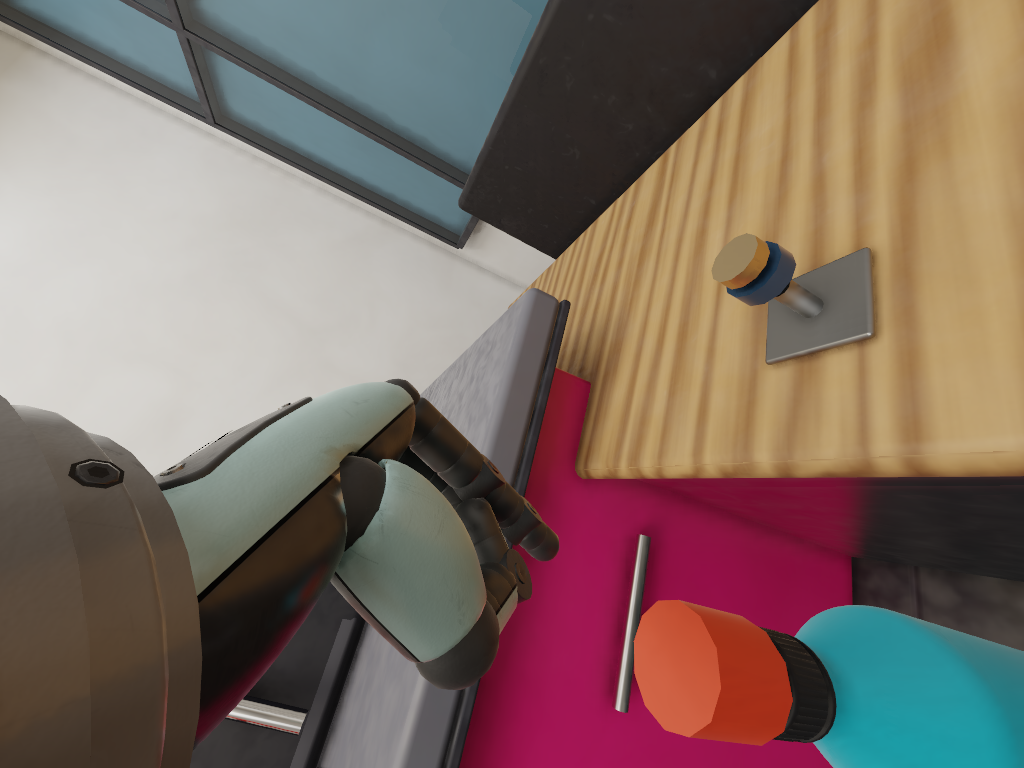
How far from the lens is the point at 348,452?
0.252 ft

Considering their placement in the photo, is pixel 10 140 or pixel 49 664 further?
pixel 10 140

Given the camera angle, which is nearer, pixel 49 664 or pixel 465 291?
pixel 49 664

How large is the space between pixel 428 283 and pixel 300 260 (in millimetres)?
531

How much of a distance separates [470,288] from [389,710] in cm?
170.1

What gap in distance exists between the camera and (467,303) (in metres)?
1.933

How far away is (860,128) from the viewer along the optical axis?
404 millimetres

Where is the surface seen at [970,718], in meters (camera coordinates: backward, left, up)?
(-0.127, -0.144, -0.105)

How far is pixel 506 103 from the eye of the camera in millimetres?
823

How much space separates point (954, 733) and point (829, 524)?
0.646 meters

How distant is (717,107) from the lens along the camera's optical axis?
0.665m

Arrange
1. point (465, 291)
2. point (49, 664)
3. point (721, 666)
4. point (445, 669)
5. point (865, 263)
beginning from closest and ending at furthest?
1. point (49, 664)
2. point (445, 669)
3. point (721, 666)
4. point (865, 263)
5. point (465, 291)

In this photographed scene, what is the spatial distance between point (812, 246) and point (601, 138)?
58.0 centimetres

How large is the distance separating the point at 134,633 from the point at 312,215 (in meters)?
2.023

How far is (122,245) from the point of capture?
143.4cm

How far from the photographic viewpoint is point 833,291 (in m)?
0.359

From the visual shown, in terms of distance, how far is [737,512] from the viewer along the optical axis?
0.750 m

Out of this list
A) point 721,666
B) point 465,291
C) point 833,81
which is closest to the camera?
point 721,666

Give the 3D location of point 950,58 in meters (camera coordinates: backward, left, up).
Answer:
(-0.349, -0.380, 0.282)

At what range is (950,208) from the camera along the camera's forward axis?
30.7 centimetres

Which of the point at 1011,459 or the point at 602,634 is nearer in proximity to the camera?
the point at 1011,459

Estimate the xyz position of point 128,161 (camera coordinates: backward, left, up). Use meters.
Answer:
(-1.496, 1.425, 0.827)

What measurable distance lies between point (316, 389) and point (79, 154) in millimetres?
1155
